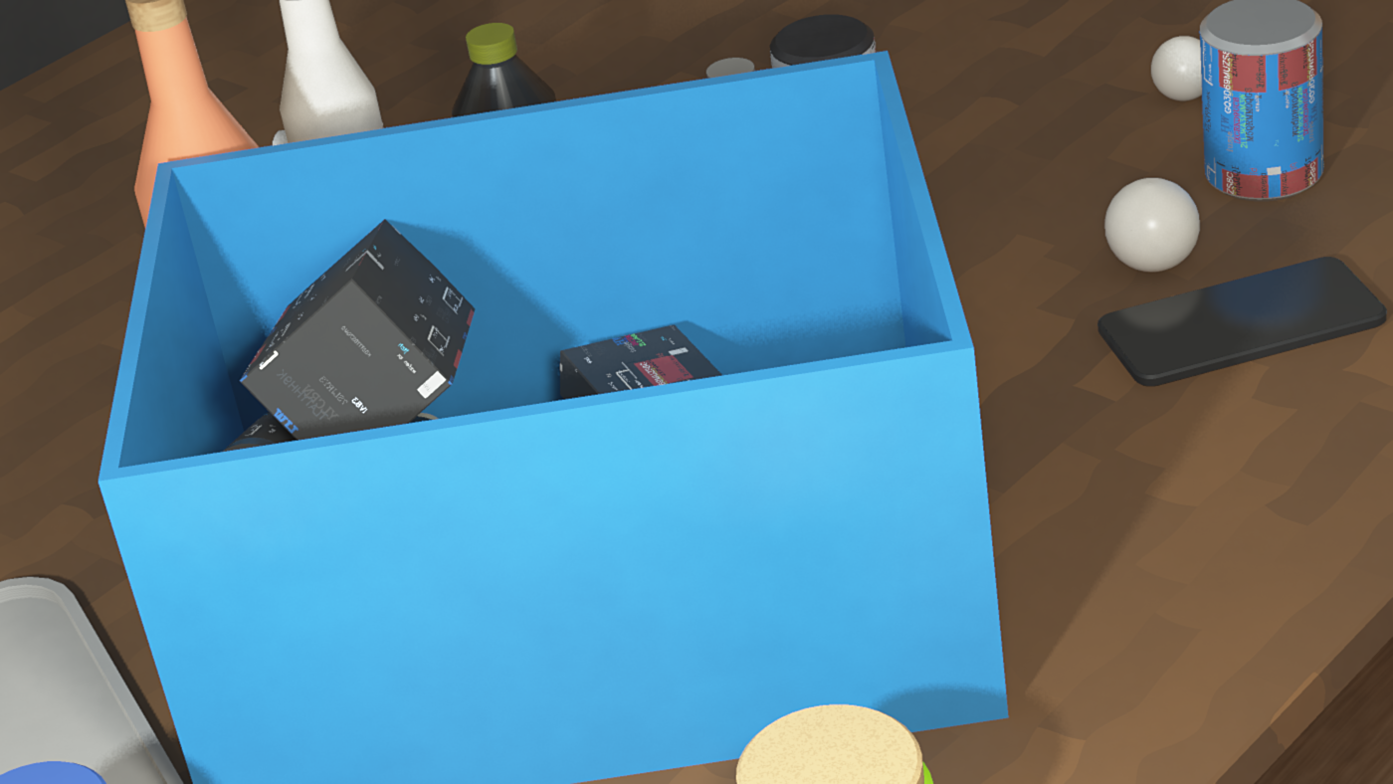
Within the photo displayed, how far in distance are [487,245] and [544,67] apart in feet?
1.687

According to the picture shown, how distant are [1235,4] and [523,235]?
1.627 ft

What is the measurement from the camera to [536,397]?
1.594m

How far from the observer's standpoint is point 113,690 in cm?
146.4

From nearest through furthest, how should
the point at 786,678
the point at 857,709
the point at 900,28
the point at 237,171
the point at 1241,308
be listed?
the point at 857,709 → the point at 786,678 → the point at 237,171 → the point at 1241,308 → the point at 900,28

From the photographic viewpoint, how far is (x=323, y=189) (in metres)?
1.510

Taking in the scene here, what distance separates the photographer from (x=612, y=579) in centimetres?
130.5

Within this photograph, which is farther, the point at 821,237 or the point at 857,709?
the point at 821,237

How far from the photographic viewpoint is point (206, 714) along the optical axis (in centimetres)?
133.2

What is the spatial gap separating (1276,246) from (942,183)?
0.757ft

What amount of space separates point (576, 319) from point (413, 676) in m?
0.305

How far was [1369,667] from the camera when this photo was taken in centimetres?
245.6

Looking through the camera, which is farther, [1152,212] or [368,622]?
[1152,212]

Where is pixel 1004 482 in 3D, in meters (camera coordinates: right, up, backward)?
(0.170, -0.050, -1.531)

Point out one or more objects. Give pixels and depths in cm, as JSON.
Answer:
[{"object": "ball", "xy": [1178, 69], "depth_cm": 183.0}]

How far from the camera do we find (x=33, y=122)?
2.064 meters

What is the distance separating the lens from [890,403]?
1.261 metres

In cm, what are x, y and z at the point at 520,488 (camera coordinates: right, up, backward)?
(-8.1, -4.4, -127.2)
